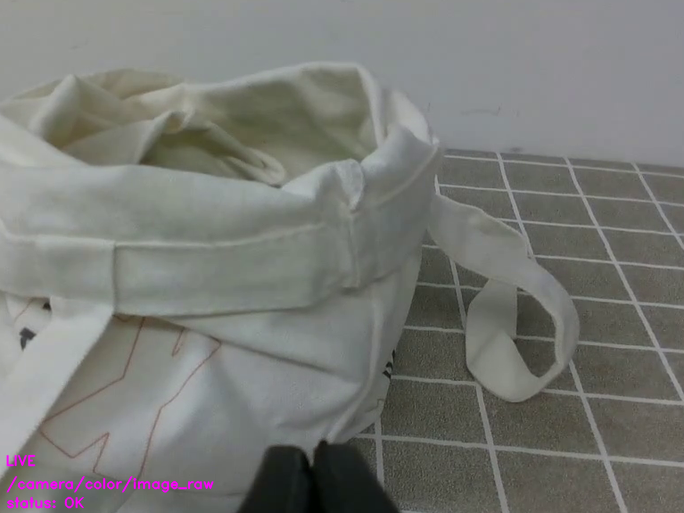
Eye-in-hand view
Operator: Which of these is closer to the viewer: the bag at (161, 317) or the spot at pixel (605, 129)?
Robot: the bag at (161, 317)
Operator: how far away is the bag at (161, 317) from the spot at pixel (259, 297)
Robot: approximately 3.2 centimeters
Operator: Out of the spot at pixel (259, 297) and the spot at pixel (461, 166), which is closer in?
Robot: the spot at pixel (259, 297)
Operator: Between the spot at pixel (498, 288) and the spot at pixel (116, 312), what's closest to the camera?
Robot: the spot at pixel (116, 312)
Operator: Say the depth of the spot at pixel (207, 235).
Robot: approximately 23.3 centimeters
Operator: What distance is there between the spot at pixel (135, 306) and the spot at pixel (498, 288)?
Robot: approximately 23.9 centimeters
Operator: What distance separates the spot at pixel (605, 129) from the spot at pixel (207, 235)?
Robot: approximately 40.2 centimeters
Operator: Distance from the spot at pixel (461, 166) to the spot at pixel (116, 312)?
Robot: approximately 35.0 centimeters
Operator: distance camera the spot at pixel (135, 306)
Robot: approximately 24.4 centimeters
